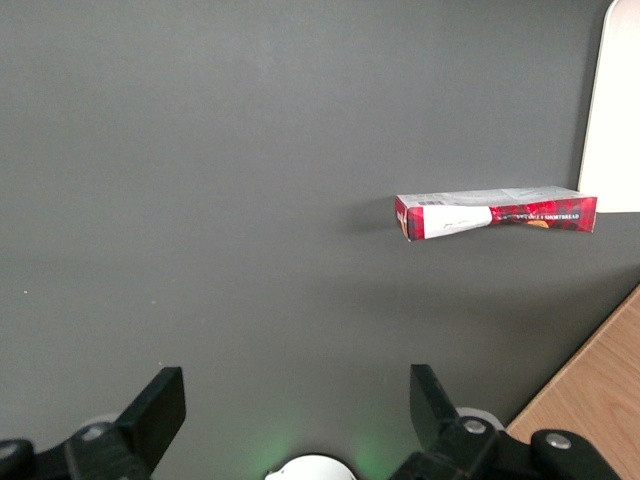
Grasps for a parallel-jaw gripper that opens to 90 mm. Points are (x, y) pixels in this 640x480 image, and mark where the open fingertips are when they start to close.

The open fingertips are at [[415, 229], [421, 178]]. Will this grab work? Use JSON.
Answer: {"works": false, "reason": "finger_hits_object"}

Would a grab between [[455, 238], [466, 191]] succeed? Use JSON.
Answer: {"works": true}

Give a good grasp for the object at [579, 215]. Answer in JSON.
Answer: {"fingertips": [[495, 230], [499, 188]]}

